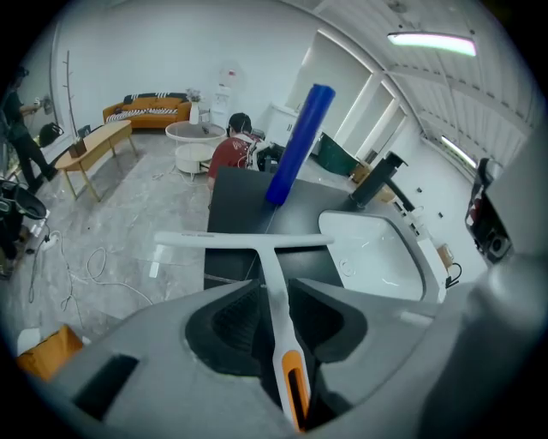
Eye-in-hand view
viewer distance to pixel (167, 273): 0.65 m
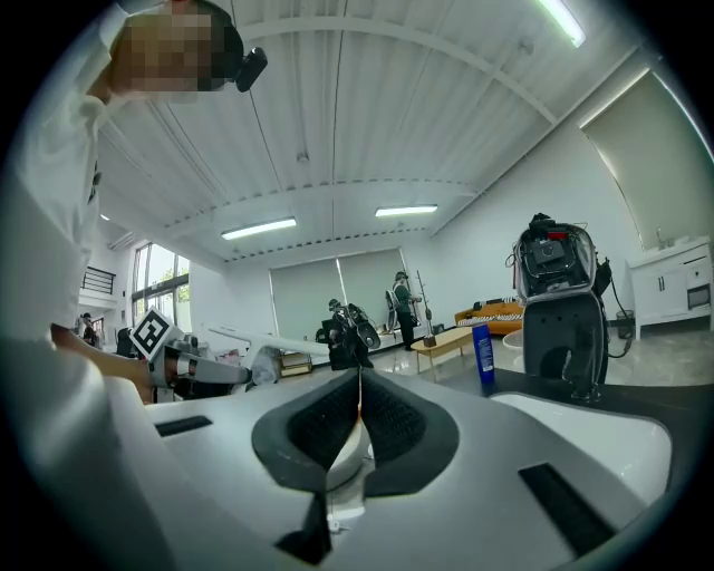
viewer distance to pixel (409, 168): 2.15 m
